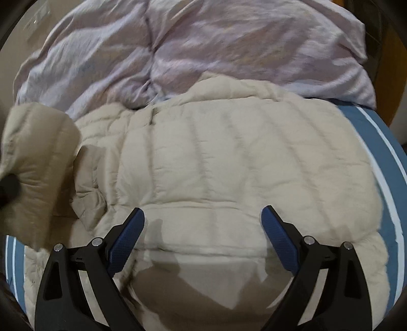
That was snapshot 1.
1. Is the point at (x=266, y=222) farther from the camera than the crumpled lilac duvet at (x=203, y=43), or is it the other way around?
The crumpled lilac duvet at (x=203, y=43) lies farther out.
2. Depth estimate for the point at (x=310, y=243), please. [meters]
Its depth is about 0.062 m.
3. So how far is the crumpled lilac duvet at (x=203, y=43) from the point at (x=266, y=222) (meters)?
About 0.277 m, straight-line.
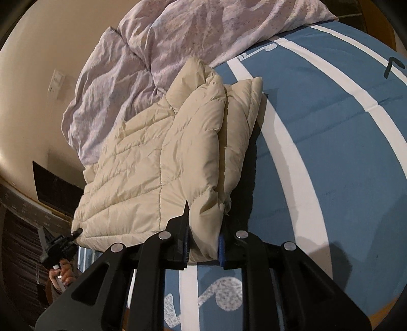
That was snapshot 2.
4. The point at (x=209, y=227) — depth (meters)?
About 0.088 m from the camera.
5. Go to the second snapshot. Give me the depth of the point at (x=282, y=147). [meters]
Maybe 0.160 m.
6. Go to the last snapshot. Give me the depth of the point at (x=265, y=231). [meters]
Depth: 0.135 m.
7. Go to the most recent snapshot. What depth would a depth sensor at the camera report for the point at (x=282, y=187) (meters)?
It's 0.143 m away.
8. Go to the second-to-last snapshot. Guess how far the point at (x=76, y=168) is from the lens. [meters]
0.150 m.
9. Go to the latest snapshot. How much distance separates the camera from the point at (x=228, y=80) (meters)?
It's about 0.288 m away.
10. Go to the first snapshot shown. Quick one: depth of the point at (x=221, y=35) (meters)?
Its depth is about 0.192 m.
